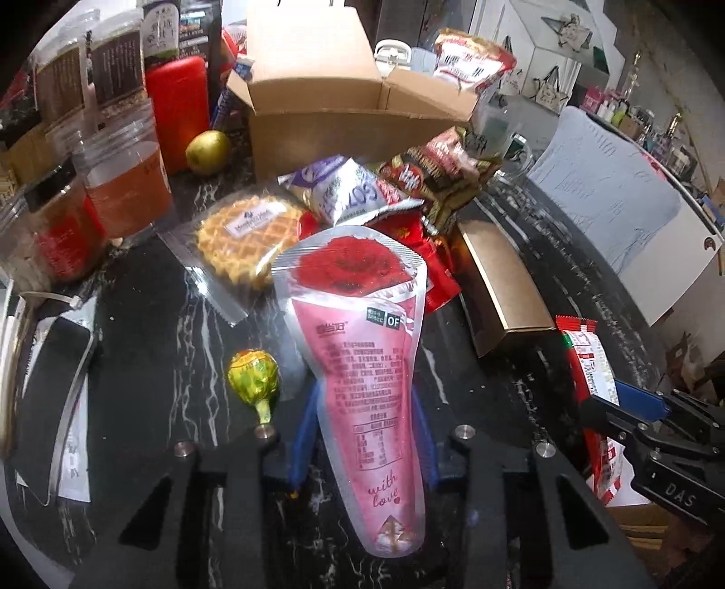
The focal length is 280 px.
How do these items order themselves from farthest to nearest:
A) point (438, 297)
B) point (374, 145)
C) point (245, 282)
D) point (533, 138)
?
point (533, 138) → point (374, 145) → point (245, 282) → point (438, 297)

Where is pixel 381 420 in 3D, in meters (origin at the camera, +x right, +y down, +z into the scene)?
(0.008, 0.044, 0.102)

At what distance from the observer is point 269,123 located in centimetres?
19.1

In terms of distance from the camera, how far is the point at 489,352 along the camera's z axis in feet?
0.519

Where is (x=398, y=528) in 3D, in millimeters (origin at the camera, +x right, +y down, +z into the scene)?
(16, 94, 89)

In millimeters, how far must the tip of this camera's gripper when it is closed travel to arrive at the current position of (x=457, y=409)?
65

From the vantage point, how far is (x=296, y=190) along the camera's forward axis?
211mm

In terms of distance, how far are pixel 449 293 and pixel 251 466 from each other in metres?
0.115

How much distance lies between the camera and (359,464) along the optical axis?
0.317 ft

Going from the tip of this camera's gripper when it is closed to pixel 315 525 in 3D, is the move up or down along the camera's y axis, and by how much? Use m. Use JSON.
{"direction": "down", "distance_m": 0.072}

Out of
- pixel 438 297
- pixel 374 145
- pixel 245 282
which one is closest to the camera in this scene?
pixel 438 297

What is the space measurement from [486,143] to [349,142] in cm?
18.2

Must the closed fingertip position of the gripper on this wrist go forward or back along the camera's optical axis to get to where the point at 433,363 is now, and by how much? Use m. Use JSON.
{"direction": "forward", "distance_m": 0.036}

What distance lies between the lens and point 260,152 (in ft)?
0.693

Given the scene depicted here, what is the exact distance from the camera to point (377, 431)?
0.100 metres

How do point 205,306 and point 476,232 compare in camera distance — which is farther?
point 476,232

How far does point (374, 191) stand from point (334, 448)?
0.150 metres

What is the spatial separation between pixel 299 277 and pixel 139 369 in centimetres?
12.9

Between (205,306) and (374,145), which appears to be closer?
(205,306)

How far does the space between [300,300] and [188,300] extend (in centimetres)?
11.2

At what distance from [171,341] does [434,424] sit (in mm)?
162

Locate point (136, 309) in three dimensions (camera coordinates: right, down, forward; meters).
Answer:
(-0.167, 0.002, 0.157)

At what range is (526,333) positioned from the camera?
0.145m

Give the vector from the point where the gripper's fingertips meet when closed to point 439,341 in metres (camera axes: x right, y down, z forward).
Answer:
(0.051, -0.012, 0.046)

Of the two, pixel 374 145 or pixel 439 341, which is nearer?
pixel 439 341

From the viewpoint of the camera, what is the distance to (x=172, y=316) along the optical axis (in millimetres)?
160

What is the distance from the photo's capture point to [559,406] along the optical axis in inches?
6.07
